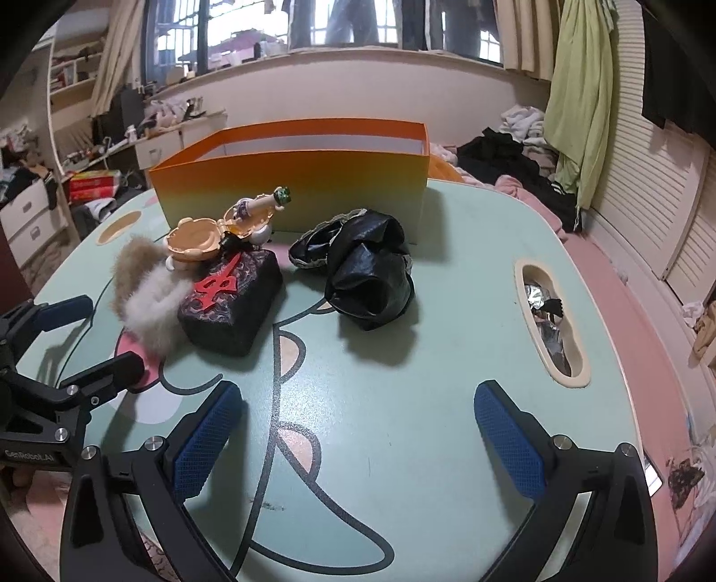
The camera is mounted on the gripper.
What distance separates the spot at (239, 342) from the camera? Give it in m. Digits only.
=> 0.120
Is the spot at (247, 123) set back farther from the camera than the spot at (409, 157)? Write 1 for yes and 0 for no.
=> 1
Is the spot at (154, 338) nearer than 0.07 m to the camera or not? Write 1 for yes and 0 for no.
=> 0
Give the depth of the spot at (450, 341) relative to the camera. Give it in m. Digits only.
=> 0.134
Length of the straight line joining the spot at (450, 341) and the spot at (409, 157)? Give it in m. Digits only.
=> 0.107
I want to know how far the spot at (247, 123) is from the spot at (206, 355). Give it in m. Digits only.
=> 1.661
